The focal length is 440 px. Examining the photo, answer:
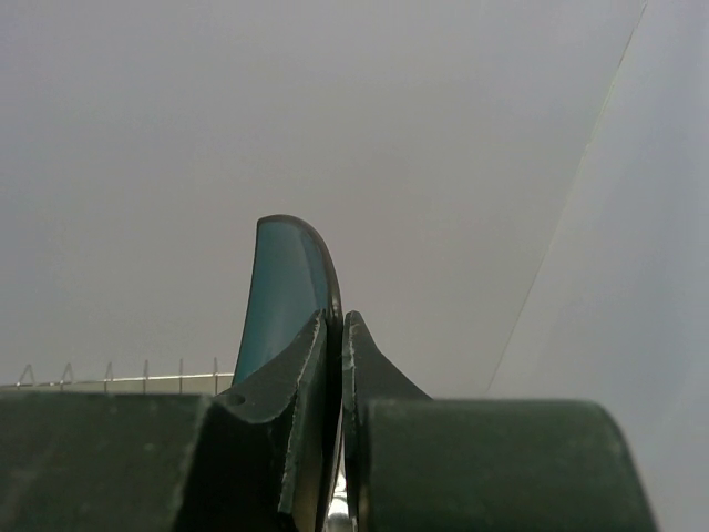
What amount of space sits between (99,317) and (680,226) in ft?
2.088

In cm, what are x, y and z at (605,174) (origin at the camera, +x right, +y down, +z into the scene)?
(31.9, -12.4, 54.7)

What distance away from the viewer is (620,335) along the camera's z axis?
0.526 meters

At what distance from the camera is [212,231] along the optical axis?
1.545 ft

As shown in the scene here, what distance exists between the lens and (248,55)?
40.8 cm

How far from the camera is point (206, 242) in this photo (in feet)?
1.557

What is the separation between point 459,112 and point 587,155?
0.202 m

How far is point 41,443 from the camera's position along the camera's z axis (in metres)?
0.032

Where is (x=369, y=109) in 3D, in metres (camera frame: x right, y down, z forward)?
(0.016, -0.177, 0.470)

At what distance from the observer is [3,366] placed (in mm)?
454

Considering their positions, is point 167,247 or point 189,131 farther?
point 167,247

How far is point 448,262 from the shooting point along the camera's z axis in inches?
23.48

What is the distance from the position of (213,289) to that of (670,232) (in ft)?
1.695

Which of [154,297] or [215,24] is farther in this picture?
[154,297]

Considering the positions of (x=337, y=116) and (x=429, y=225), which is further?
(x=429, y=225)

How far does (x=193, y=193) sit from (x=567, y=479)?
46.5cm

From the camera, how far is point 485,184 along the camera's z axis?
559 millimetres

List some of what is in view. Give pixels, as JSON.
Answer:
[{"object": "plain teal plate", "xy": [283, 293]}]
